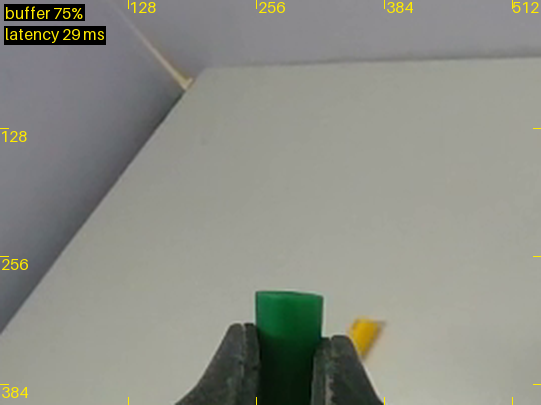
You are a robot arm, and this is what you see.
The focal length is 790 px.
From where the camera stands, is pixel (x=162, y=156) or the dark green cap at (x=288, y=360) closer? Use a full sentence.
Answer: Depth-wise, of pixel (x=162, y=156) and the dark green cap at (x=288, y=360), the nearer is the dark green cap at (x=288, y=360).
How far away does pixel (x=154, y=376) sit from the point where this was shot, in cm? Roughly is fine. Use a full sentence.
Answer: From the lens, pixel (x=154, y=376) is about 56 cm away.
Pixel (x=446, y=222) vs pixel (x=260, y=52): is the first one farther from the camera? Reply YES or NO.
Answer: NO
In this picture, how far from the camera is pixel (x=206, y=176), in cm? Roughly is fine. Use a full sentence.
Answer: The range from the camera to pixel (x=206, y=176) is 70 cm.
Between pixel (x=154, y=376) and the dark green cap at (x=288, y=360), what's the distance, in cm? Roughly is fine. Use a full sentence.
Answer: A string stretched from pixel (x=154, y=376) to the dark green cap at (x=288, y=360) would measure 45 cm.
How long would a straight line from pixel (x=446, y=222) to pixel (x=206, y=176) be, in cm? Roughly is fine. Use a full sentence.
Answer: Taking depth into account, pixel (x=446, y=222) and pixel (x=206, y=176) are 26 cm apart.
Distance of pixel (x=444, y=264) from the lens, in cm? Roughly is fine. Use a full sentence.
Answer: Looking through the camera, pixel (x=444, y=264) is about 47 cm away.
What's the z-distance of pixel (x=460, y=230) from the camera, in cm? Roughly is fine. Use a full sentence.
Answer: In this image, the depth of pixel (x=460, y=230) is roughly 48 cm.
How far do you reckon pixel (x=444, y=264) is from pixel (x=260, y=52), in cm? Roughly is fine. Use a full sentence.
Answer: The segment joining pixel (x=444, y=264) and pixel (x=260, y=52) has a length of 35 cm.
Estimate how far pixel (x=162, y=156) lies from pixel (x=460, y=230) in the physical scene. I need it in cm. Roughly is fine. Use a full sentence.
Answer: Going straight from pixel (x=460, y=230) to pixel (x=162, y=156) covers 36 cm.
